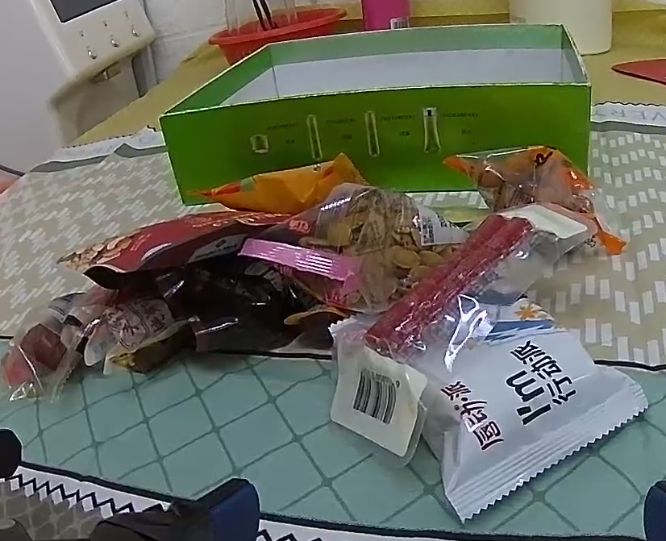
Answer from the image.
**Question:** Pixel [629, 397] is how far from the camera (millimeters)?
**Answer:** Approximately 190 millimeters.

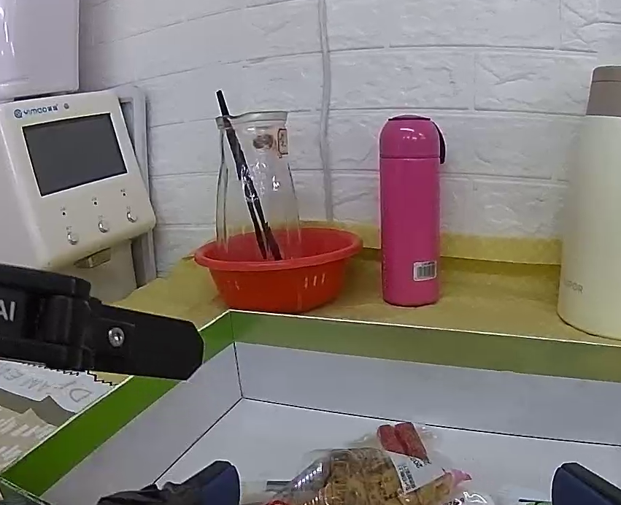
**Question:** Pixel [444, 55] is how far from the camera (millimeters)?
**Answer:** Approximately 592 millimeters.

